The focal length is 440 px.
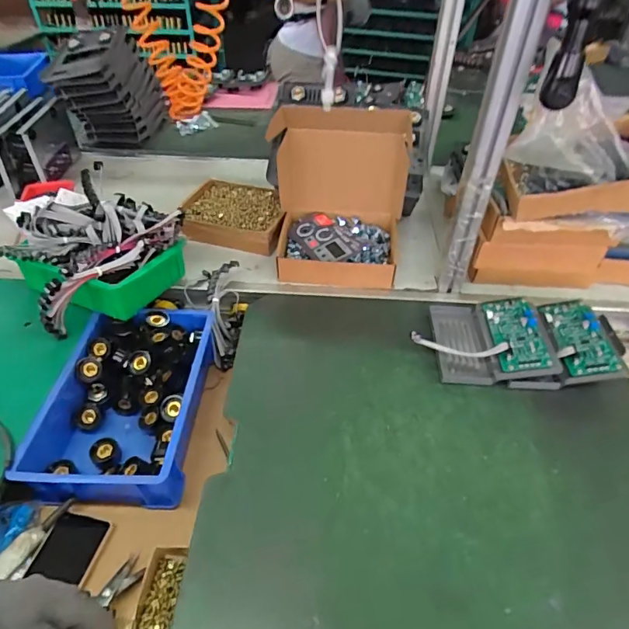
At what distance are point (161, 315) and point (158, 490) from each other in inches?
10.61

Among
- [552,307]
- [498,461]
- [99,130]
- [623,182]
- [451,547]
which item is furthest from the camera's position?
[99,130]

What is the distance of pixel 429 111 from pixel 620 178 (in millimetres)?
478

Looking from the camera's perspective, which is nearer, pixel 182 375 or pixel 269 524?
pixel 269 524

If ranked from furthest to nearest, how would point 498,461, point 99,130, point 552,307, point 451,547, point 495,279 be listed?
point 99,130
point 495,279
point 552,307
point 498,461
point 451,547

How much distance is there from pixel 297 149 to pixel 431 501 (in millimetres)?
629

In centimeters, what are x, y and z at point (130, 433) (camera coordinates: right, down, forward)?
(-27.5, 17.8, 66.3)

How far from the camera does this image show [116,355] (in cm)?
68.9

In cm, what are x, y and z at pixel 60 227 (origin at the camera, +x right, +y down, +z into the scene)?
(-41.3, -14.1, 72.1)

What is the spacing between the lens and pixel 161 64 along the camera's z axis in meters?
1.118

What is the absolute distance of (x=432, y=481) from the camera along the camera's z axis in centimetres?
53.7

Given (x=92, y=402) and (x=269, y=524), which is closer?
(x=269, y=524)

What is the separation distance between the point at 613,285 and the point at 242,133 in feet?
3.261

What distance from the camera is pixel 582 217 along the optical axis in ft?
2.217

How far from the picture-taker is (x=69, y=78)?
3.184 feet

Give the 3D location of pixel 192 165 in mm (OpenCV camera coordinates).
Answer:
(-298, -365, 1088)

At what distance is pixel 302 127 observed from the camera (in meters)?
0.767

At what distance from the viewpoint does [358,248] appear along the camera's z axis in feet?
2.656

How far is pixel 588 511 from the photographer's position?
51.4 centimetres

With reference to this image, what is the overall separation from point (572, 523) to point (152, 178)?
1.036 meters

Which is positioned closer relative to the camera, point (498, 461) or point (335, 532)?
point (335, 532)

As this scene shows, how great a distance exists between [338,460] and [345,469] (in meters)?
0.015

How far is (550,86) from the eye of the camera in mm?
516
